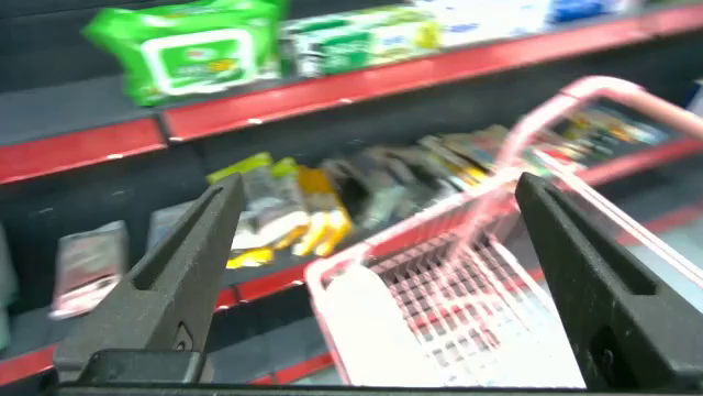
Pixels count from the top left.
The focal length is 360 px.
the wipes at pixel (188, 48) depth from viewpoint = 43.6 centimeters.
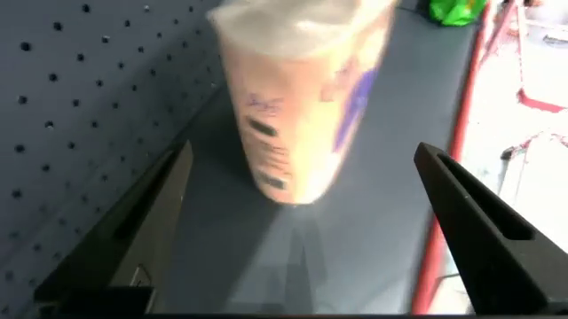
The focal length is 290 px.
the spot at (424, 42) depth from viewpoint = 41.5 centimeters.
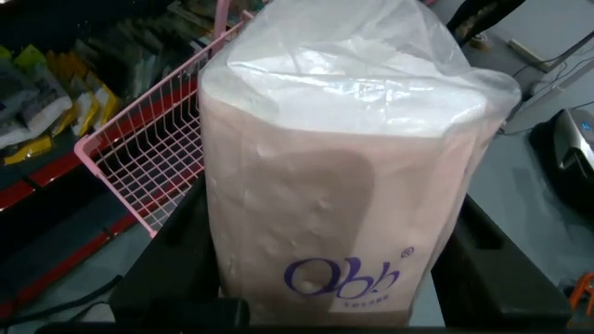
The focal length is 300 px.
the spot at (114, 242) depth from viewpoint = 110.9 centimeters.
